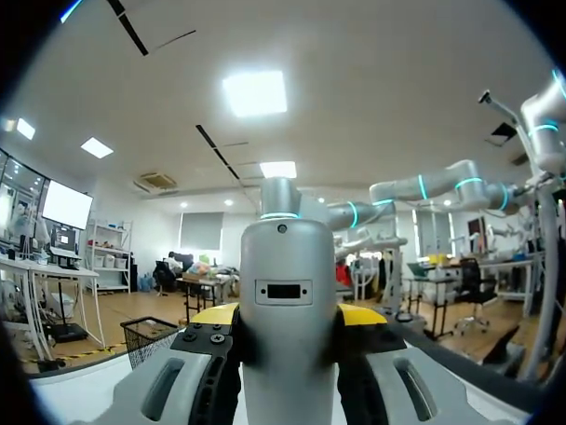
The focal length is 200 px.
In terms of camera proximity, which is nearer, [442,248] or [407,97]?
[407,97]

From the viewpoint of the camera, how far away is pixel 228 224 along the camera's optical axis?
556.5 cm

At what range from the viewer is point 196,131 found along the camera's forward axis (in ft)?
7.823

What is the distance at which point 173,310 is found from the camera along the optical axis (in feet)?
9.360

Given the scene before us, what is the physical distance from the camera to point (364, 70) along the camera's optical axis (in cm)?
143.4

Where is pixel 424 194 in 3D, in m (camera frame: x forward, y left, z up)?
(0.627, -0.549, 0.078)

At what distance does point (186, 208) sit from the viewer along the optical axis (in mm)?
5374

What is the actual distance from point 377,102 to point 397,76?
1.448ft

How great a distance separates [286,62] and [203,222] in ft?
16.678

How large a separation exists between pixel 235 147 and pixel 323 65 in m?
1.810

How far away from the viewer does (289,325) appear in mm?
75

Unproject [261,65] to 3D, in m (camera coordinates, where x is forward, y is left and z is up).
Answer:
(1.482, 0.224, 1.391)

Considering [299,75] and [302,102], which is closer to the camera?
[299,75]

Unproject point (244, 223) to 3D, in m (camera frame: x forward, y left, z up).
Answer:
(5.553, 1.102, -0.301)

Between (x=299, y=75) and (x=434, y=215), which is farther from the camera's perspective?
(x=434, y=215)

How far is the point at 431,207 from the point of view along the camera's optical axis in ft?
13.376

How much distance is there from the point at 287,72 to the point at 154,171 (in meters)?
3.161

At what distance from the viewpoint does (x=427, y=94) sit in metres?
1.479

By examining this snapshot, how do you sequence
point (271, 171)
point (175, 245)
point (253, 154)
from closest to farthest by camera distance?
point (253, 154)
point (271, 171)
point (175, 245)

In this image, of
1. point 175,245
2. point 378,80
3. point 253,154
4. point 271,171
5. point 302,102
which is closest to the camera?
point 378,80

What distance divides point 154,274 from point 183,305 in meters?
1.566

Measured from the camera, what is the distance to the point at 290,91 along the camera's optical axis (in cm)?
182.6

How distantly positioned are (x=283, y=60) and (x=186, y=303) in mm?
2735
